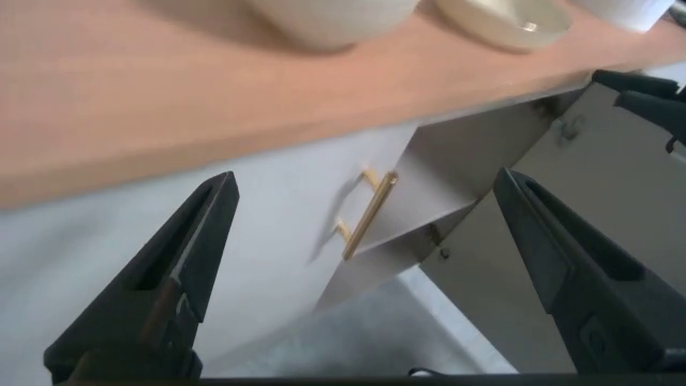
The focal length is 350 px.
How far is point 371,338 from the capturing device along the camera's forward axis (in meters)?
0.985

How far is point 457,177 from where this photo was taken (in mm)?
836

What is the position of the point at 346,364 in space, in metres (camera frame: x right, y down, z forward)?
(0.011, 0.442, 0.929)

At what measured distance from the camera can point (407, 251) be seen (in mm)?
1038

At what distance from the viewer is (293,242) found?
413 mm

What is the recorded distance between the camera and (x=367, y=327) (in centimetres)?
99.5

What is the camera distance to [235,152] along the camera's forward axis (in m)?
0.211

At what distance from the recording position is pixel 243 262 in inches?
15.21

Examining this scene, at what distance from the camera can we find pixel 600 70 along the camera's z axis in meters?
0.400

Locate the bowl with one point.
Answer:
[332,16]
